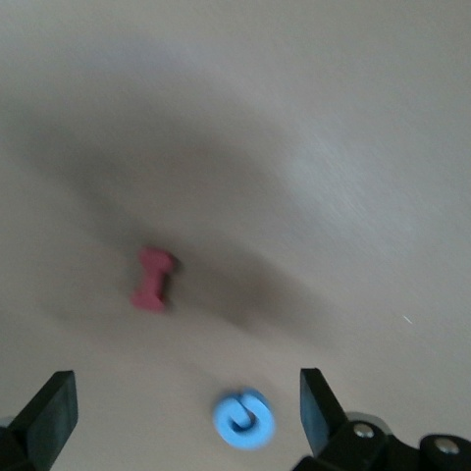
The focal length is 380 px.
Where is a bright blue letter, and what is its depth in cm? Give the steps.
Pixel: (243, 421)
Edge pixels: (236, 392), (252, 448)
Apparent size = √((252 − 236)² + (448 − 392)²) = 58 px
True size ≈ 3.3 cm
Distance from the camera = focal length × true size / apparent size = 380 × 3.3 / 58 = 21.6 cm
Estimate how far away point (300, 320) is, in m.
0.198
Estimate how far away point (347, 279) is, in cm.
19.2
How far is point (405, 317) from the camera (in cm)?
19.5
